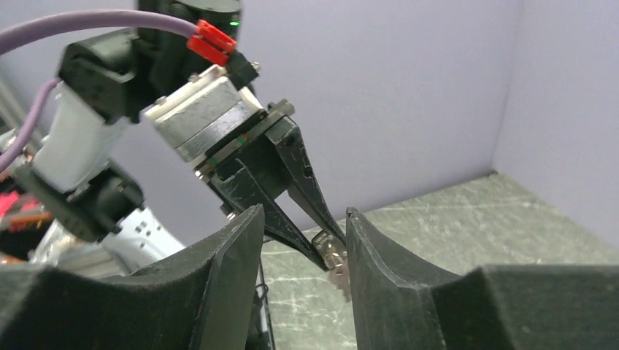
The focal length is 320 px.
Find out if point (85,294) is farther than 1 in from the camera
yes
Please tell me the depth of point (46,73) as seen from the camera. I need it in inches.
21.4
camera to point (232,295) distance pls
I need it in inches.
3.5
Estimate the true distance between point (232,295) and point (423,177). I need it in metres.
0.854
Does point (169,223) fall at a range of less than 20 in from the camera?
no
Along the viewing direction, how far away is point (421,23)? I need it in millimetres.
656
